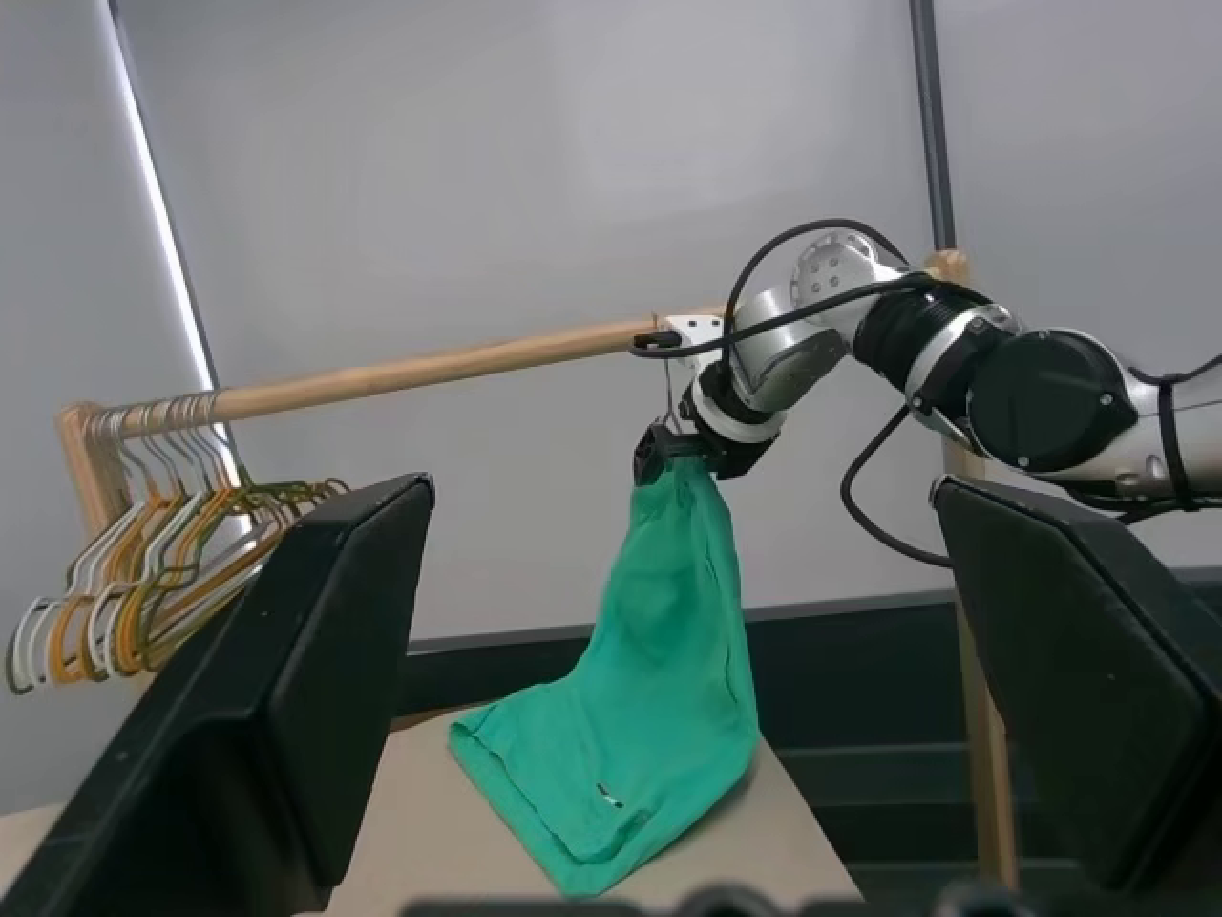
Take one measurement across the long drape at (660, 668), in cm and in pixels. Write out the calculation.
Actual size ≈ 23.1 cm
Endpoints: (525, 847), (738, 565)
Size in the image = √((738 − 525)² + (847 − 565)²) = 353 px
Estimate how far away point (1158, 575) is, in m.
0.070
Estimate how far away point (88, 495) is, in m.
0.624
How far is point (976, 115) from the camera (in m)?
1.014
